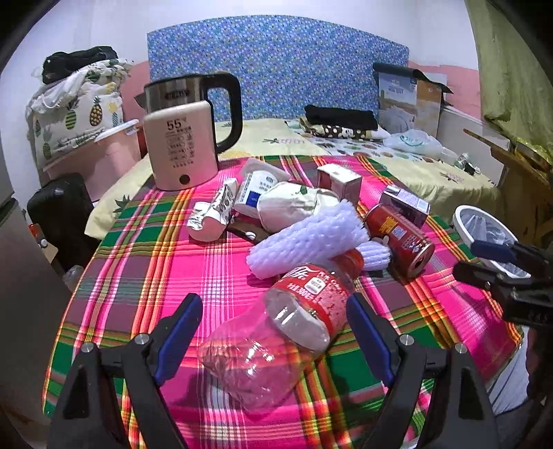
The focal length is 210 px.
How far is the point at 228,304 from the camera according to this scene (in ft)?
0.61

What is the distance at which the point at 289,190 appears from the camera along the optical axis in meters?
0.24

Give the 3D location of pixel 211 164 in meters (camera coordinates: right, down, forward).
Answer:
(-0.124, -0.148, 0.396)

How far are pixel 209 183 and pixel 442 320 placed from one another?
421 mm

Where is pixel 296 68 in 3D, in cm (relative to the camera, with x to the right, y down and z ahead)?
(15.0, -112.5, 107.6)

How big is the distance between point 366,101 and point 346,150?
84.2cm

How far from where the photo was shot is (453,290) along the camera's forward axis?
0.607 feet

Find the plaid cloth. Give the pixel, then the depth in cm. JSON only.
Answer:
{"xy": [144, 262], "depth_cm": 22.2}

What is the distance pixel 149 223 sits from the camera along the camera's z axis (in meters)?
0.28

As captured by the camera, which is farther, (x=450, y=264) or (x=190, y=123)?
(x=190, y=123)

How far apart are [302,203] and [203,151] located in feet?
0.85

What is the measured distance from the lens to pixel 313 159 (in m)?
0.46

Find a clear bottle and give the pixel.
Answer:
[276,332]

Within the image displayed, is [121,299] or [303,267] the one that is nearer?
[303,267]

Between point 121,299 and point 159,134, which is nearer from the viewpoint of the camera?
point 121,299

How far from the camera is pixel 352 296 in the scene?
4.14 inches

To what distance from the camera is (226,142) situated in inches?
16.09

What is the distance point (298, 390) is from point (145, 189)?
1.436 ft

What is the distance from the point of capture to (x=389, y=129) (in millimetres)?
1230
